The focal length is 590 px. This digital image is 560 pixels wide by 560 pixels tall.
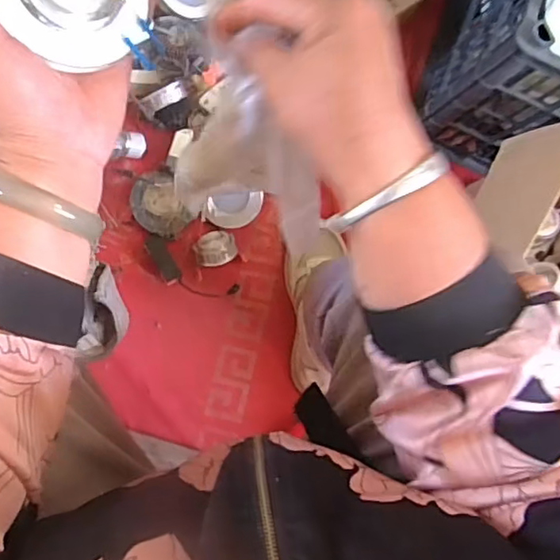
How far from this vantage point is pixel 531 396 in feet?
1.02

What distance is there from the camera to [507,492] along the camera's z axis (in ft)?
1.02

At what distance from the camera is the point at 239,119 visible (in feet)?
1.09

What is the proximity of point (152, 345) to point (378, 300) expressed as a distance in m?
0.52

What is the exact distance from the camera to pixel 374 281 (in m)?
0.33

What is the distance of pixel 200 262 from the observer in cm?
81.4

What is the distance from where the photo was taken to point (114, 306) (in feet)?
1.14

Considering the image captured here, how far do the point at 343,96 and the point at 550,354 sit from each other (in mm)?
164

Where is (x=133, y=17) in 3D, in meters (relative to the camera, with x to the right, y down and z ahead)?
(-0.080, -0.141, 0.300)

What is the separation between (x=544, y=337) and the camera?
0.30m

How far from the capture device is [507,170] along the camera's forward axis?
0.78 meters

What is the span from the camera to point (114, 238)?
799mm

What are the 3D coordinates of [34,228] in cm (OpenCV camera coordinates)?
(-12.2, -2.6, 27.2)

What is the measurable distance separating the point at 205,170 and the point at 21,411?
18.2cm

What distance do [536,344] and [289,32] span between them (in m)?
0.19

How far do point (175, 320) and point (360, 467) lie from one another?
19.99 inches

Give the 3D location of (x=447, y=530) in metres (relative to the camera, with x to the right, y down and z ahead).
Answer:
(0.070, 0.110, 0.279)

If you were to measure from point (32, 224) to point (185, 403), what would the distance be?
0.57 metres
